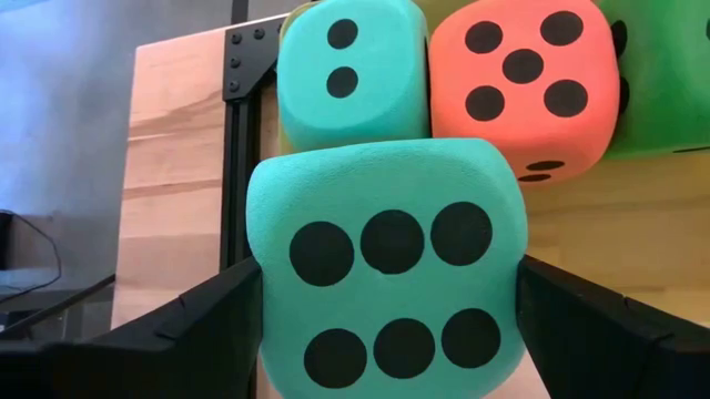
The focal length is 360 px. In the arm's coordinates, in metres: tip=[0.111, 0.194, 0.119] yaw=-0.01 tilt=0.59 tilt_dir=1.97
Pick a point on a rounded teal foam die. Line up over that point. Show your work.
Rounded teal foam die: at (386, 299)
Where the gripper would land: (391, 265)
Gap right in the image: about 0.001 m
Gap up in the image: about -0.009 m
Image right, in the arm's axes = (cos(yaw), sin(yaw)) = (cos(-0.01), sin(-0.01)) = (1.000, -0.010)
Image up, in the arm's axes = (-sin(yaw), cos(yaw)) = (0.010, 1.000)
Move = gap right * image right + gap up * image up = 0.001 * (1.000, -0.010) + (-0.009) * (0.010, 1.000) = (0.001, -0.009) m
Target = tip + move = (0.111, 0.194) + (0.001, -0.009) = (0.112, 0.185) m
Distance to move = sqrt(0.001^2 + (-0.009)^2) = 0.009 m
Already lined up (within 0.02 m)? 0.009 < 0.02, so yes
